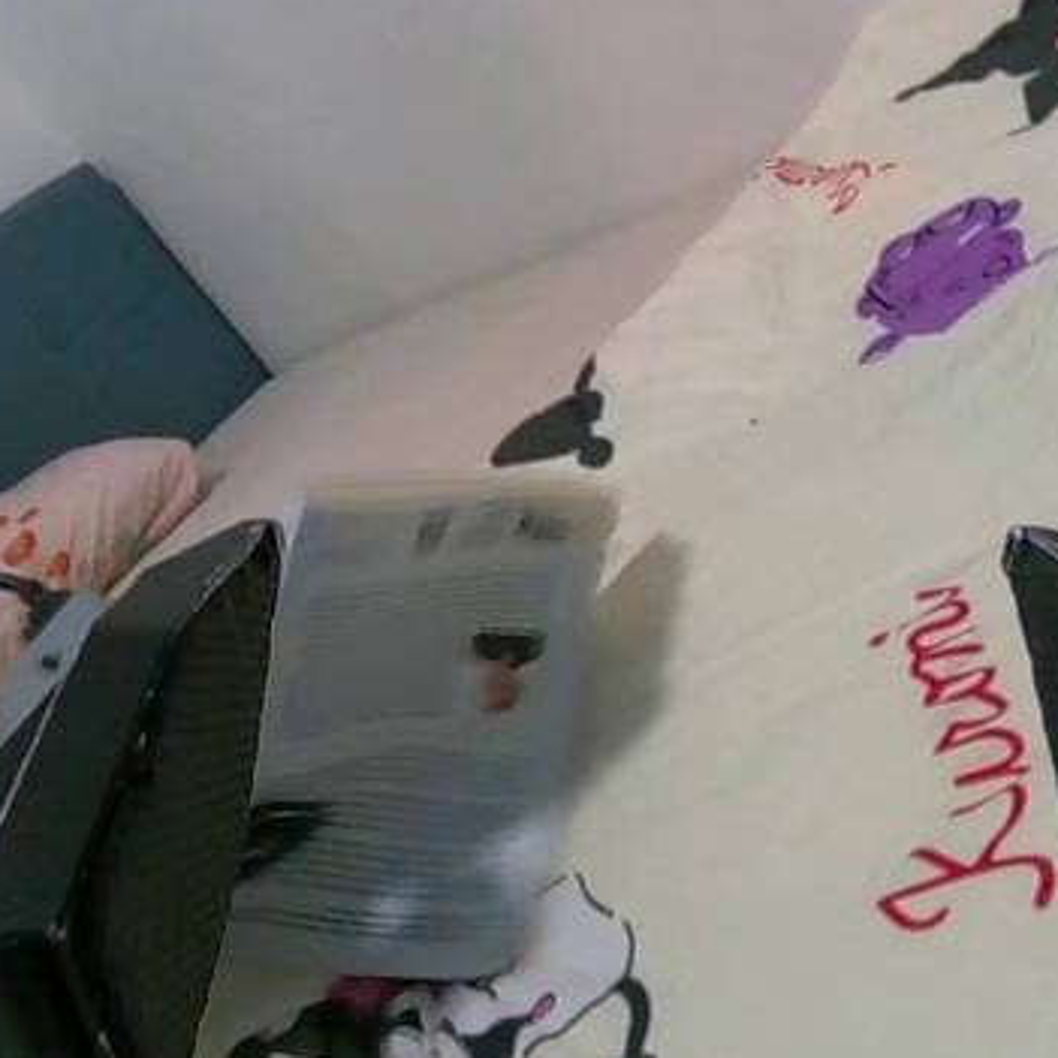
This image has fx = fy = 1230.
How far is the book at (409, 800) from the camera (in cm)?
44.3
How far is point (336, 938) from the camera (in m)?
0.390
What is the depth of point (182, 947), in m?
0.080
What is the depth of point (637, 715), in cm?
43.7
